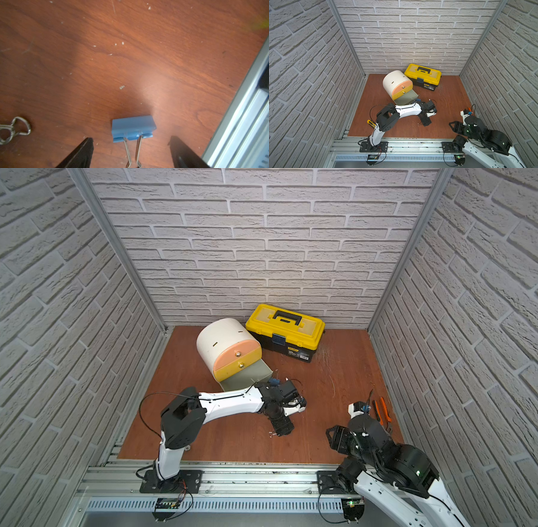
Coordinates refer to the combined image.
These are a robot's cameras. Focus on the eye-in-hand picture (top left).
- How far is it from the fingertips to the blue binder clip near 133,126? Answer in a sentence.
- The gap from the gripper tips to the blue binder clip near 133,126 is around 20 mm.
